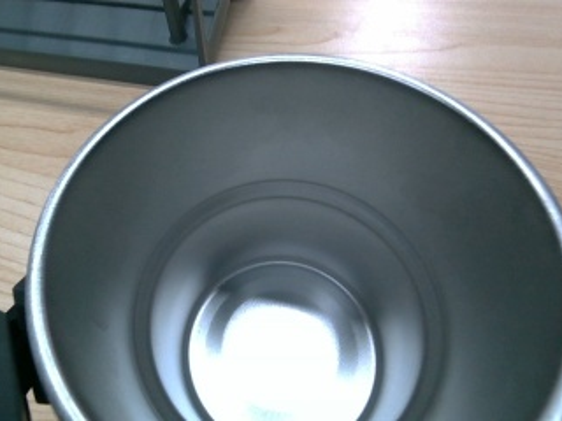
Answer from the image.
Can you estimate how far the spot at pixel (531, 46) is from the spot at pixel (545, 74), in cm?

2.1 centimetres

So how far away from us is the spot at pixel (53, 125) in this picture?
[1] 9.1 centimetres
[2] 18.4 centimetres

2

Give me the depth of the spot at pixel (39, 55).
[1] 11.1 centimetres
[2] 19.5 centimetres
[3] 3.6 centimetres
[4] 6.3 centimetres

2

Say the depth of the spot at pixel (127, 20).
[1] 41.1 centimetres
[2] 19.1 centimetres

2

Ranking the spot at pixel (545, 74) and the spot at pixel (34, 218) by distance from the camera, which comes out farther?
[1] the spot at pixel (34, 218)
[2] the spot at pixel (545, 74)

2

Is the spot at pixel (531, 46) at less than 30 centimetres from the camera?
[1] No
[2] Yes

2

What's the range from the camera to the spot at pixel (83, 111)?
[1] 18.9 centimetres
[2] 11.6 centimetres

1

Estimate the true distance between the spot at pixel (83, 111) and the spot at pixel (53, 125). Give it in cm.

1.6 centimetres

